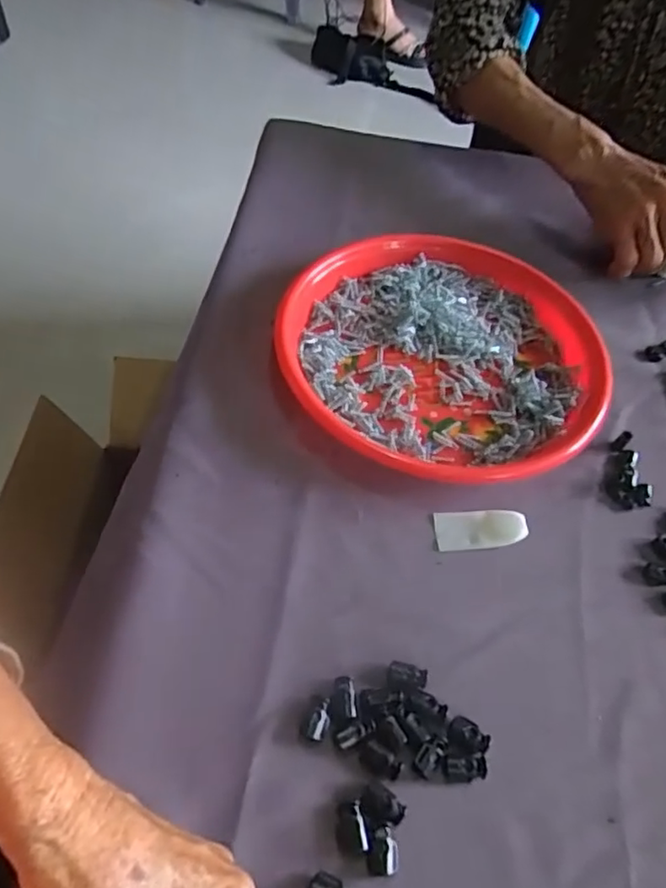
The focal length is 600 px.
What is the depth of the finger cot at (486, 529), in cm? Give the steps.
Edges: (433, 532), (527, 526)
Real span ≈ 5.8 cm
Span in pixels = √((527 - 433)² + (532 - 526)²) = 94 px
Distance = focal length · real span / span in pixels = 600 · 5.8 / 94 = 37.0 cm
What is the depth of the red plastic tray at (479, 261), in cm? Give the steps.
Edges: (275, 358), (610, 358)
Real span ≈ 25.0 cm
Span in pixels = 610 - 275 = 335 px
Distance = focal length · real span / span in pixels = 600 · 25.0 / 335 = 44.8 cm
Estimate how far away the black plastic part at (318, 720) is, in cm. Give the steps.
Edges: (328, 698), (309, 742)
Real span ≈ 2.4 cm
Span in pixels = √((328 - 309)² + (742 - 698)²) = 48 px
Distance = focal length · real span / span in pixels = 600 · 2.4 / 48 = 30.0 cm
